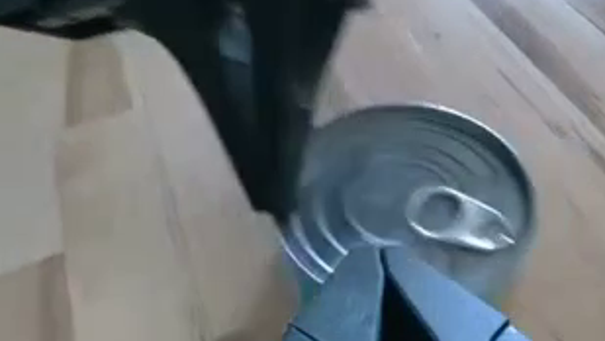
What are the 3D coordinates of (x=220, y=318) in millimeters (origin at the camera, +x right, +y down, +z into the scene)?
(-28, 50, 218)

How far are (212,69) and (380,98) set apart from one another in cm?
10.8

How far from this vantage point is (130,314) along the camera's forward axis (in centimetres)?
22.1

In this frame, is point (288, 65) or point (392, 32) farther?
point (392, 32)

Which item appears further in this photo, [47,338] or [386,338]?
[47,338]

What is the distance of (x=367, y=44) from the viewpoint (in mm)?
314

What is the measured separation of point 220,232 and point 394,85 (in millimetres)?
108

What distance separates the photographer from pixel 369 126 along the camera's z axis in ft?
0.737

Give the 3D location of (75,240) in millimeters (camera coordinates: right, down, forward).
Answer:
(-86, 26, 245)

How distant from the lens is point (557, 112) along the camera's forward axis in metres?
0.271

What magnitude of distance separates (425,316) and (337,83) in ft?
0.740

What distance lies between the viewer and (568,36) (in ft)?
1.004

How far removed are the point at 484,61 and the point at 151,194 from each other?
6.45 inches

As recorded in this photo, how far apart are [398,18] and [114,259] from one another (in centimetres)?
18.5

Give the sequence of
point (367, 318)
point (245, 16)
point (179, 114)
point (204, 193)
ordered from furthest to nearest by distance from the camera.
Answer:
point (179, 114) > point (204, 193) > point (245, 16) > point (367, 318)

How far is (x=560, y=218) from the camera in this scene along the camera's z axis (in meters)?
0.234

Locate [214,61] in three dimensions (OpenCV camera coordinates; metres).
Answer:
(-0.027, -0.033, 0.197)

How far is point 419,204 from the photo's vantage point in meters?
0.206

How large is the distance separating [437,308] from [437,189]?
13.2 centimetres

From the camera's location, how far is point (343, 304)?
8.1 cm

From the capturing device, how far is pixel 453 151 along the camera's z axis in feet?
0.706

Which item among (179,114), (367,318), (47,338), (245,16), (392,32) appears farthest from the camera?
(392,32)

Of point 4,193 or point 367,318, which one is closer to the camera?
point 367,318
